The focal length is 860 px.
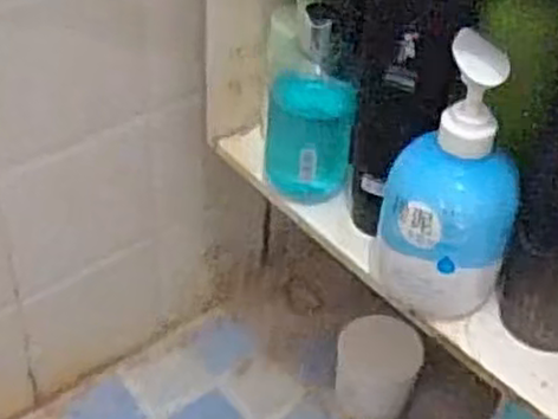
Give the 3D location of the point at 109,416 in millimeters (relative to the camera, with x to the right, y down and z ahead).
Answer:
(-174, 211, 909)

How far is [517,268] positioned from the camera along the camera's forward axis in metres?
0.589

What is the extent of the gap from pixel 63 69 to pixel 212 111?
0.126 meters

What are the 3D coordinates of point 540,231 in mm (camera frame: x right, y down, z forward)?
(175, 14, 567)

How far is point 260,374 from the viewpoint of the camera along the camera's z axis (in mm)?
969

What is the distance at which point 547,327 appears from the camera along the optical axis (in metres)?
0.585

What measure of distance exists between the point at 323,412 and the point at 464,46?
0.534 meters

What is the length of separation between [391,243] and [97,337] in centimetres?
43.6

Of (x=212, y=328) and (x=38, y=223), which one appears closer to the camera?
(x=38, y=223)

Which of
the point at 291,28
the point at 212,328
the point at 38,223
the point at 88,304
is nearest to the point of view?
the point at 291,28

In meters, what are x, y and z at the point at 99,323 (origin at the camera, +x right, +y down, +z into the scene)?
(-0.184, 0.117, 0.908)

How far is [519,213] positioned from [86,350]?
1.703 feet

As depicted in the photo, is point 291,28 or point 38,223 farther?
point 38,223

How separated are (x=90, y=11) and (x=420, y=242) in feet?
1.096

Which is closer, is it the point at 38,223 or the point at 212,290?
the point at 38,223

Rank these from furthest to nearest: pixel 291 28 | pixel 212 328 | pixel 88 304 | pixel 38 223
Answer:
pixel 212 328, pixel 88 304, pixel 38 223, pixel 291 28

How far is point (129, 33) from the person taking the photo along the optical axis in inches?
28.74

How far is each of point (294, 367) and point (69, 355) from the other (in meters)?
0.246

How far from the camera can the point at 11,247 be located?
0.773 m

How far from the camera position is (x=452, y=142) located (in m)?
0.539

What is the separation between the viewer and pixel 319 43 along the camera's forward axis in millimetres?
617

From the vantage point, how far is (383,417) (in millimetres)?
914

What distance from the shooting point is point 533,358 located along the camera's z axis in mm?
585
